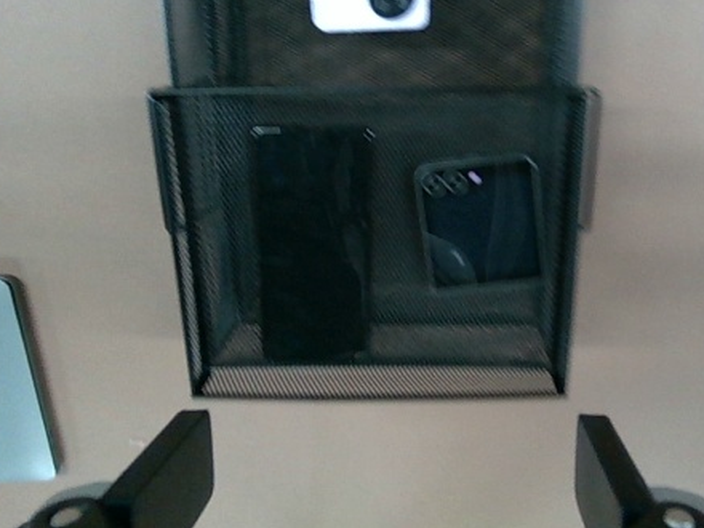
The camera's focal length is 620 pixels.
1. What is the current distance between the fingertips and the phone at (311, 170)? Tell me briefly.
I'd put it at 23.7cm.
